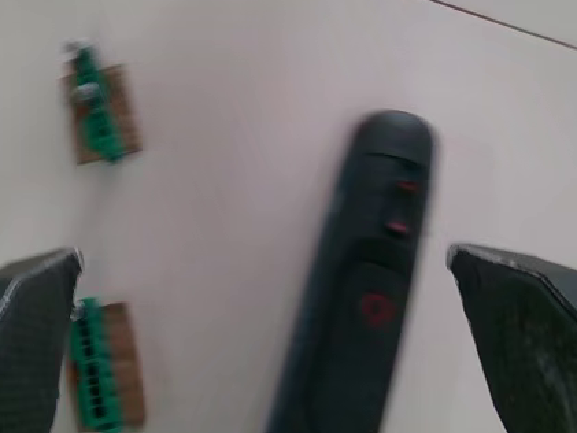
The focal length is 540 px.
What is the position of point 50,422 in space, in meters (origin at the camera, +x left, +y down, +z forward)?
(0.038, 0.033, 0.082)

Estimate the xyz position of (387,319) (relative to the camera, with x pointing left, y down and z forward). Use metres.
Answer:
(-0.031, 0.033, 0.176)

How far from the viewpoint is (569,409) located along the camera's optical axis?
7.2cm

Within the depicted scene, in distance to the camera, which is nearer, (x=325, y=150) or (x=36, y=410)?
(x=36, y=410)

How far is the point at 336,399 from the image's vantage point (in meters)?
0.166

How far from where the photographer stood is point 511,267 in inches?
3.34

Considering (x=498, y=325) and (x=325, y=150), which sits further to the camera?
(x=325, y=150)

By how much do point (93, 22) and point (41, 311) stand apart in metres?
0.183

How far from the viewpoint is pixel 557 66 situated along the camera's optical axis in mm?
233

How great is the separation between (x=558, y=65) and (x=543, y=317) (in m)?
0.188

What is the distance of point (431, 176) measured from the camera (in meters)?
0.206

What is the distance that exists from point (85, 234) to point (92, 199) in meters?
0.015

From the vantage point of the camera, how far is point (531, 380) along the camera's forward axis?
8.0cm

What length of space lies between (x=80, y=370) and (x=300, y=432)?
0.253 feet

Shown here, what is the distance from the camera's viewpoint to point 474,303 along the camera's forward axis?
0.316 feet

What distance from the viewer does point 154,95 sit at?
0.717ft

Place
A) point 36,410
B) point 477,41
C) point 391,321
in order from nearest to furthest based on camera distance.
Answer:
point 36,410, point 391,321, point 477,41

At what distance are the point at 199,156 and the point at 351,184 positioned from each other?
60 mm

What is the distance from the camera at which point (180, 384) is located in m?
0.183

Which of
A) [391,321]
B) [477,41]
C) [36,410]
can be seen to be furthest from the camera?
[477,41]

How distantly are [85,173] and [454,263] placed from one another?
0.505 feet

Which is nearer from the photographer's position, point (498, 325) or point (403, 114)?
point (498, 325)

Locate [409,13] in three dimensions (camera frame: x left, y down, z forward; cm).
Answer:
(-5.1, -8.7, 23.8)
